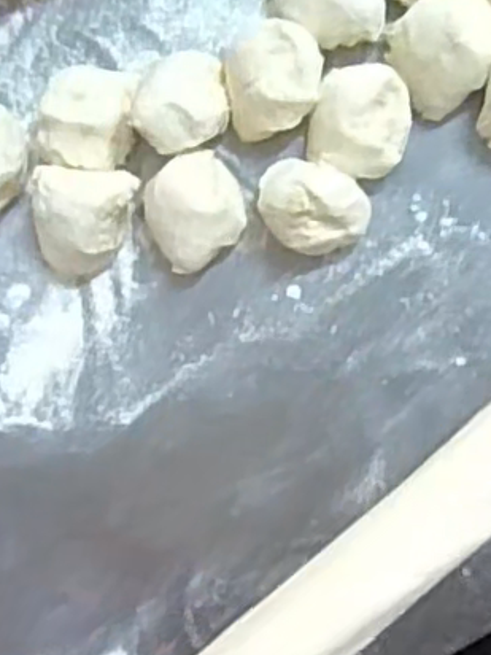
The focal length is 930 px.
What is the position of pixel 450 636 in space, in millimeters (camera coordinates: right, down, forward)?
(109, 164, 495)

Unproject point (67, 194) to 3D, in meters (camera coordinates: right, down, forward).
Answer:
(-0.088, -0.066, 0.463)

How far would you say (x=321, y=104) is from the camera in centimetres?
45.4

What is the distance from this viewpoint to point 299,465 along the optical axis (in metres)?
0.496

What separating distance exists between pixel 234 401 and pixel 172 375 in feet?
0.120

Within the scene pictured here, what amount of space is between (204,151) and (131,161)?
47 mm

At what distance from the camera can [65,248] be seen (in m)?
0.475

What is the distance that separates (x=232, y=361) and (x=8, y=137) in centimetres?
16.5

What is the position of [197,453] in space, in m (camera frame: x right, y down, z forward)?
(-0.026, 0.068, 0.504)

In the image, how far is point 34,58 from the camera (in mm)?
504

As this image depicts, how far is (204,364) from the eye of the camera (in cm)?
50.1

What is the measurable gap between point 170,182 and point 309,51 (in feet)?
0.304

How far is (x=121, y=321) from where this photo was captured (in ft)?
1.659

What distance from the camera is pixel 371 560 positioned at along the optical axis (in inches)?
15.21

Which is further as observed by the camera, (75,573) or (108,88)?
(75,573)

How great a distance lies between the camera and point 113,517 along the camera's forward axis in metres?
0.511

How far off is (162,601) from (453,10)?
1.115ft

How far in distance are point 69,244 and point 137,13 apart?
0.131m

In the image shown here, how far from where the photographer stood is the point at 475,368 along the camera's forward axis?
48.2cm
